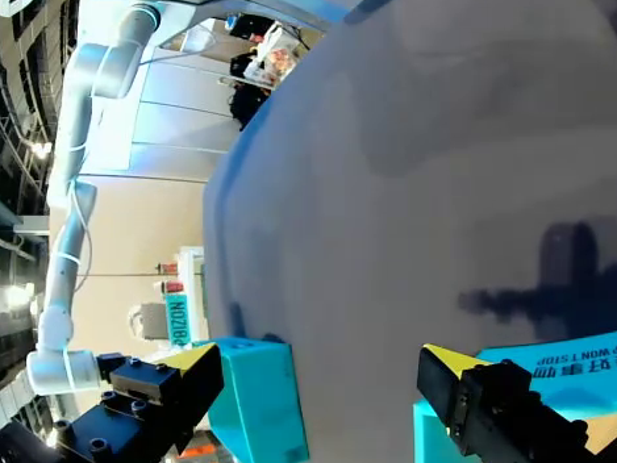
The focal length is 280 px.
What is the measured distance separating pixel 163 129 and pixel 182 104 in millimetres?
343

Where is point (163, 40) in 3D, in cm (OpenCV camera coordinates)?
(-44.8, -59.0, 61.6)

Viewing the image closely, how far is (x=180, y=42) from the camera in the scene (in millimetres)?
2450

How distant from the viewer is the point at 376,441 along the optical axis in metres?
0.348

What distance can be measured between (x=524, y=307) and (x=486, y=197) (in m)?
0.125

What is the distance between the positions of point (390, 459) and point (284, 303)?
385mm

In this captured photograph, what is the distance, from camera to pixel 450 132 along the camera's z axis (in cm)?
29.4

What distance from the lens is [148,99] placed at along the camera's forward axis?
2.125m

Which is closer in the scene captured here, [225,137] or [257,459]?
[257,459]

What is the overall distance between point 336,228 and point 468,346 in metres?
0.280

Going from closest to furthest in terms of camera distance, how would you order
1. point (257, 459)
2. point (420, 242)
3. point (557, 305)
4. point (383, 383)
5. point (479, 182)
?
point (557, 305) < point (479, 182) < point (420, 242) < point (383, 383) < point (257, 459)

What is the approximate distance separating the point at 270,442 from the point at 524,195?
0.617 m

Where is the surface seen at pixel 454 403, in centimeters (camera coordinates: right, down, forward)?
(4.9, 5.7, 7.1)

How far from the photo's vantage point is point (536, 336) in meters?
0.196

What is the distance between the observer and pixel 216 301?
1007 millimetres

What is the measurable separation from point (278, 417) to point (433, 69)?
0.686 metres

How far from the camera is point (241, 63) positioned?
242.3 cm

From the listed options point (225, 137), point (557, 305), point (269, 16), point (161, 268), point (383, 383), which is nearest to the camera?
point (557, 305)

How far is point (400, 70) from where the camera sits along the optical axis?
35.5 centimetres

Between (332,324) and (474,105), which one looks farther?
(332,324)

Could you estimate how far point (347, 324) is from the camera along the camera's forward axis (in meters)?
0.426

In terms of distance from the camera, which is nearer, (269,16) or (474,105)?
(474,105)

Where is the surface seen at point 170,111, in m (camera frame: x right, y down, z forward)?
(-1.334, -1.167, 2.265)
